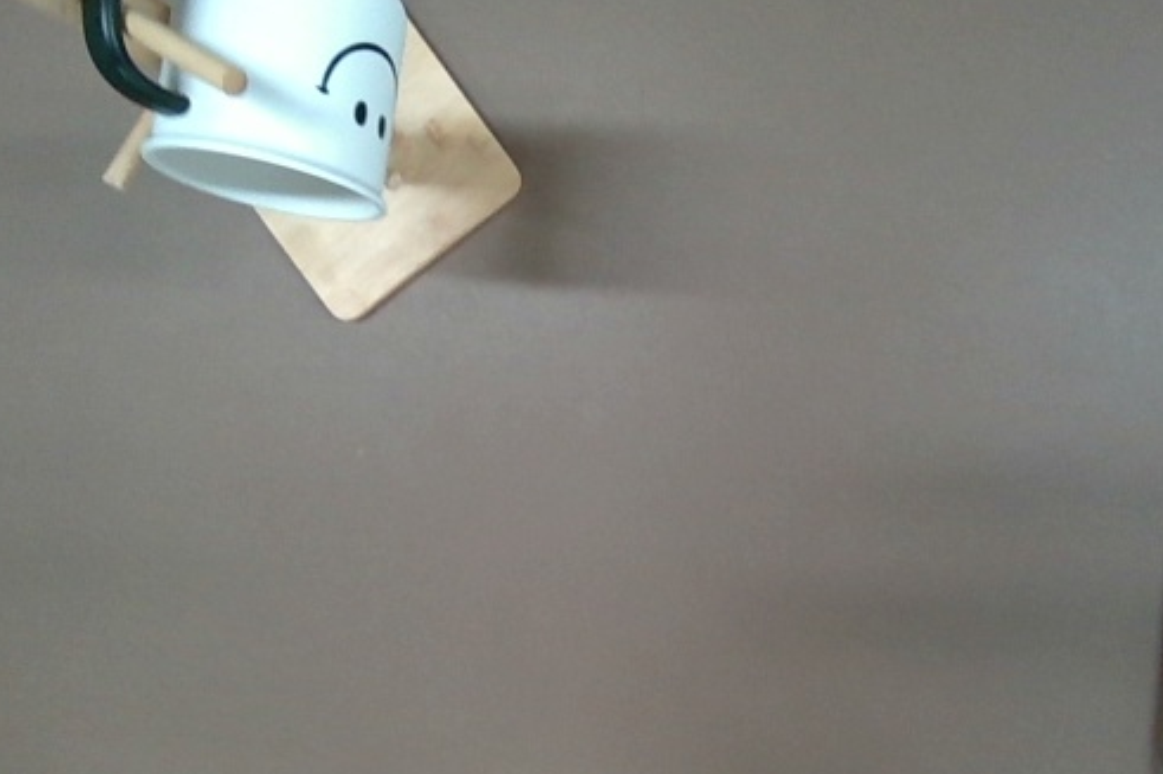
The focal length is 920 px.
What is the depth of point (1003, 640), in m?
0.634
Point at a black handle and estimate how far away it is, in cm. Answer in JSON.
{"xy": [155, 95], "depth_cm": 32.7}
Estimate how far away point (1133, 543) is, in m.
0.616
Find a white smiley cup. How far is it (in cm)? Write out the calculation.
Location: (275, 1)
Edges: (89, 45), (397, 81)
Size in pixels = sqrt((397 - 89)^2 + (81 - 45)^2) = 310 px
Actual size: about 10.9 cm
Depth = focal length * actual size / size in pixels = 920 * 10.9 / 310 = 32.3 cm
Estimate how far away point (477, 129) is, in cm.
60.4
